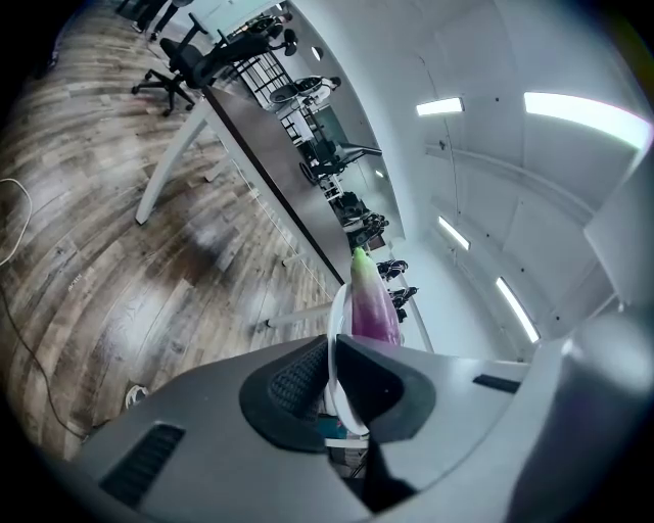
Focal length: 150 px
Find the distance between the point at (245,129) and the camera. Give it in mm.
Approximately 381 mm.

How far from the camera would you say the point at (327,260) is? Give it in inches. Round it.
Approximately 27 in.

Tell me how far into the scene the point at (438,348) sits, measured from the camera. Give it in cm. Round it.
Approximately 310 cm.

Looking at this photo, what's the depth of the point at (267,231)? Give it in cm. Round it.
Approximately 163 cm.

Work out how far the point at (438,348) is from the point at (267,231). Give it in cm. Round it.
Approximately 451 cm.

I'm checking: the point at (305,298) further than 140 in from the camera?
Nope.

